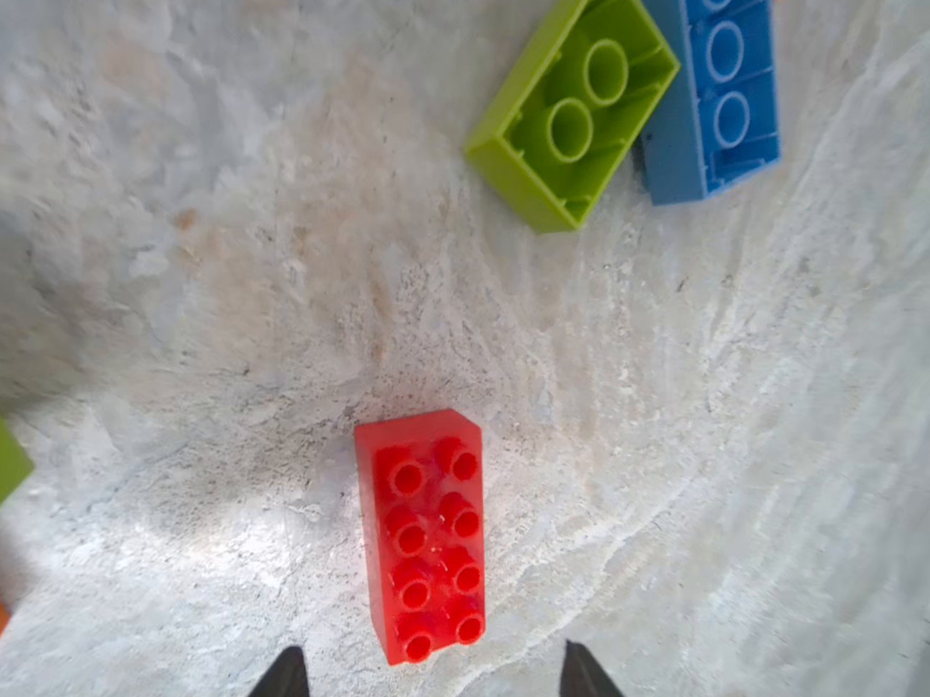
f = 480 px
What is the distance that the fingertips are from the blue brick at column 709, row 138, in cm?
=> 15 cm
